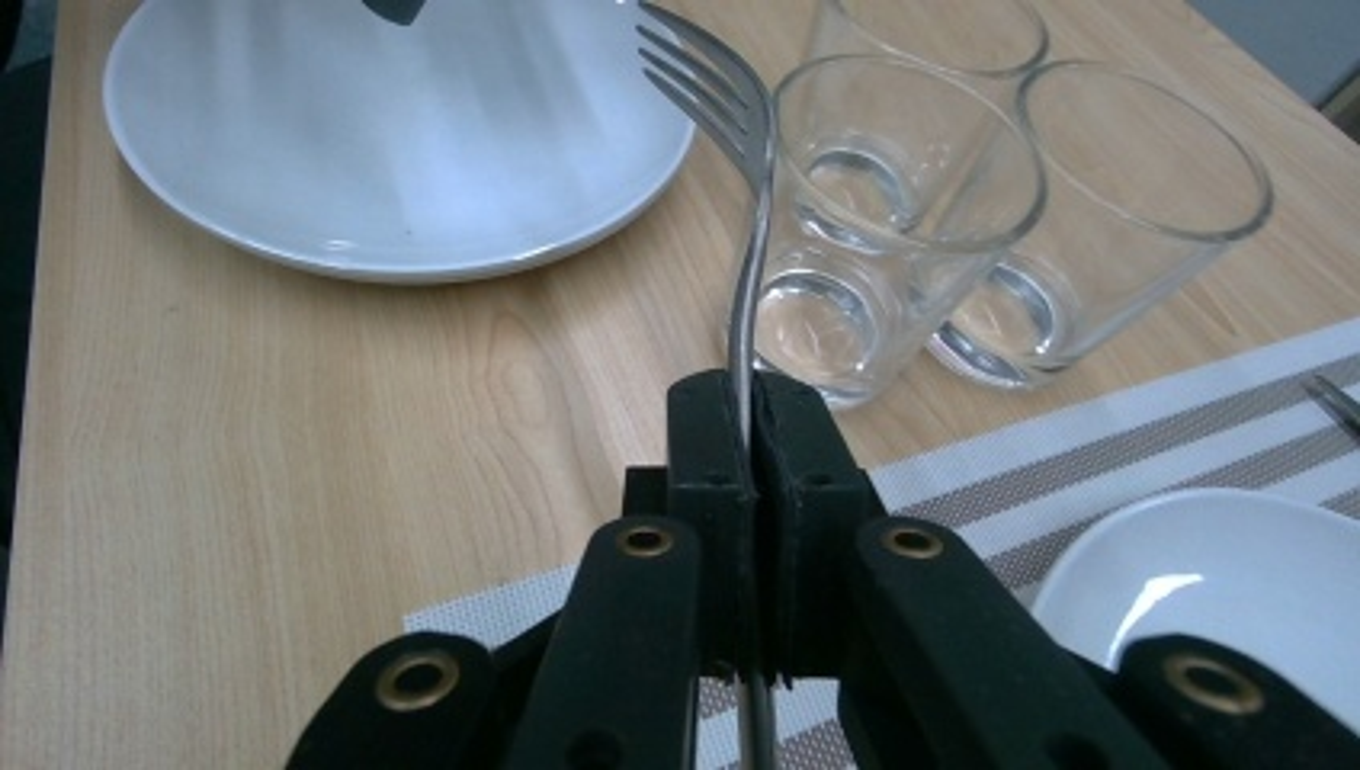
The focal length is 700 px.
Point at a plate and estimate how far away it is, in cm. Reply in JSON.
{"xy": [431, 152], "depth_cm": 25.4}
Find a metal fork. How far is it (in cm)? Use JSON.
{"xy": [716, 88], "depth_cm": 14.3}
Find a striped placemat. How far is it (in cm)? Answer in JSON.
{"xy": [1220, 425], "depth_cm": 25.4}
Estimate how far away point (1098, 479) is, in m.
0.232
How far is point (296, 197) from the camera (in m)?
0.230
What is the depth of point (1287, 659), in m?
0.204
